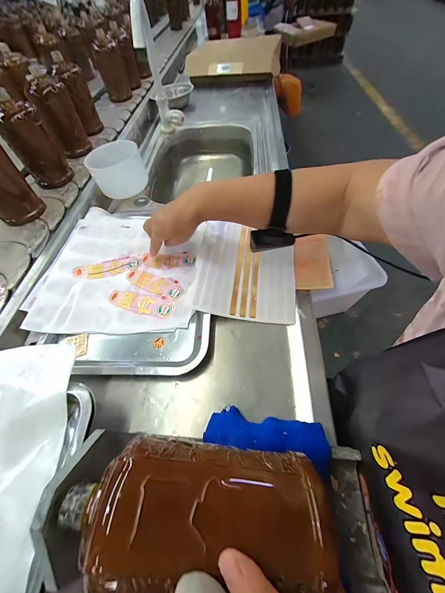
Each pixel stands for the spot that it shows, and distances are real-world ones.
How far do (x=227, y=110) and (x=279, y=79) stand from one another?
1298mm

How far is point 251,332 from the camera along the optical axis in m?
0.350

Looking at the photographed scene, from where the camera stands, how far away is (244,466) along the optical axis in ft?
0.556

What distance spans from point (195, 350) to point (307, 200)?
250 millimetres

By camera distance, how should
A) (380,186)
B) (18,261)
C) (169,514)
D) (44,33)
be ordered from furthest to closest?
(44,33), (18,261), (380,186), (169,514)

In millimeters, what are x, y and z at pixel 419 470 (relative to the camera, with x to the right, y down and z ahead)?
(132, 116, 155)

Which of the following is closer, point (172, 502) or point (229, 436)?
point (172, 502)

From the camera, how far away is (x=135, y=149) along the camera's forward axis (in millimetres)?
531

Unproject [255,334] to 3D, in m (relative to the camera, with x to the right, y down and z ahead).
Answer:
(0.050, 0.057, 0.349)

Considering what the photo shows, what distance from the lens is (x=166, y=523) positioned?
13.8 cm

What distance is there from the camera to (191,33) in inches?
65.07

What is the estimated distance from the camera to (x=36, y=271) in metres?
0.419

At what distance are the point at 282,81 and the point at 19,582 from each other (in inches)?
103.36

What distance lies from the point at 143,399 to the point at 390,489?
0.894 feet

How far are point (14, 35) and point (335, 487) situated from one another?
2.399 meters

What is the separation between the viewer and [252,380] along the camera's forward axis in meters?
0.316

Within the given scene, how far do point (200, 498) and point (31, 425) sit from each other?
0.226m

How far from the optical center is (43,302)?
378mm

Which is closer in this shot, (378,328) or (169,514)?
(169,514)

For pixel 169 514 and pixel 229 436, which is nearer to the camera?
pixel 169 514

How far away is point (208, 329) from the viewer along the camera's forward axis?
343mm

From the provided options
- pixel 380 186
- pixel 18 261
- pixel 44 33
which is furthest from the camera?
pixel 44 33

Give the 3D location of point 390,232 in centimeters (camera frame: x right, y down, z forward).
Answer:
(17.1, -6.5, 23.7)
